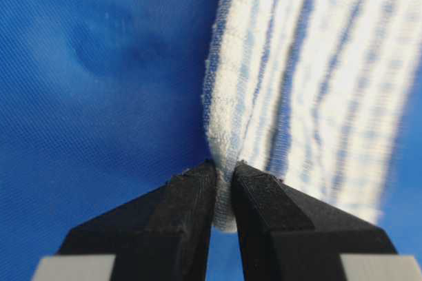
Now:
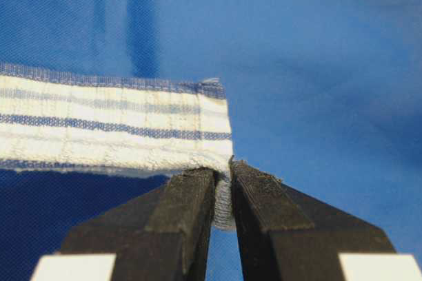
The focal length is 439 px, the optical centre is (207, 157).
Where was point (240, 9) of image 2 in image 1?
out of view
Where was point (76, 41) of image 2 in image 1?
out of view
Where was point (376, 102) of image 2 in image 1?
out of view
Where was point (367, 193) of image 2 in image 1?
out of view
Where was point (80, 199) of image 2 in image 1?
out of view
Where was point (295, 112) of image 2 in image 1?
out of view
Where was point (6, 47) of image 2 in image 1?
out of view
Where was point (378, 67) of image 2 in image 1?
out of view
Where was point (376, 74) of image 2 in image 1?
out of view
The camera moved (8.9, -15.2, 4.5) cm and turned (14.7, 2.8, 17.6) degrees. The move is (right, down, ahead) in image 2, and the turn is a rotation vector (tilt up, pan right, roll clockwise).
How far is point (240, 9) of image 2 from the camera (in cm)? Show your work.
Same point in image 1: out of view, so can't triangulate
Depth: about 27.5 cm
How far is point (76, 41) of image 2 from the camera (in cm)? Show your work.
Same point in image 1: out of view, so can't triangulate
Depth: about 24.8 cm
